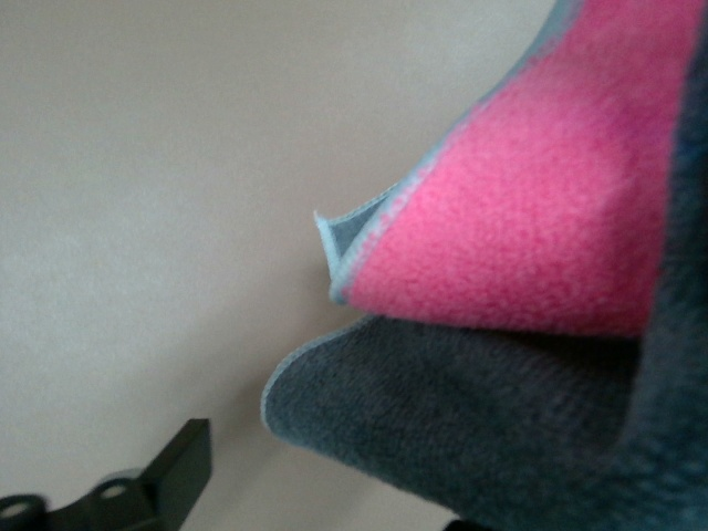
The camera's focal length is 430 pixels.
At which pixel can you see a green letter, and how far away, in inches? I don't see the green letter anywhere in the frame.
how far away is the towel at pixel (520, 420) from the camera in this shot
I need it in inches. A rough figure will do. approx. 3 inches
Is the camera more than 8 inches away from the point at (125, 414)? yes
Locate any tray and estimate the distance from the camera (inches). I can't find the tray in this picture.
